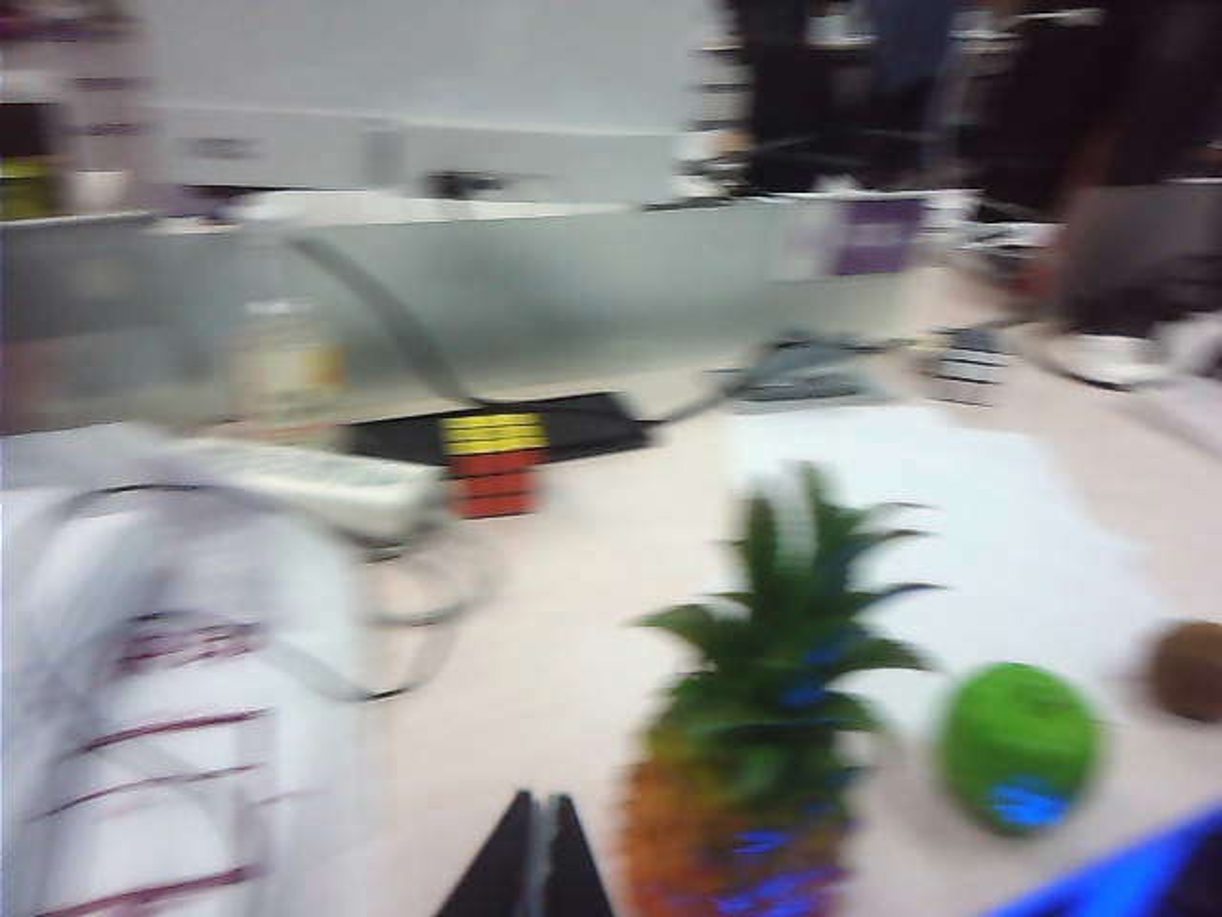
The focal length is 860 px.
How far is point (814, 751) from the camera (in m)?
0.315
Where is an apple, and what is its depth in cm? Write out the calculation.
Pixel: (1020, 747)
Edge pixels: (978, 822), (1052, 673)
Apparent size = sqrt((1052 - 978)**2 + (822 - 673)**2) = 166 px
Actual size ~ 8.3 cm
Depth = focal length * actual size / apparent size = 860 * 8.3 / 166 = 43.0 cm
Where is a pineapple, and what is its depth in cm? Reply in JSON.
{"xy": [736, 841], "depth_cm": 31.9}
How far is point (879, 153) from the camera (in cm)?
247.4
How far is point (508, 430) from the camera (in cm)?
64.7
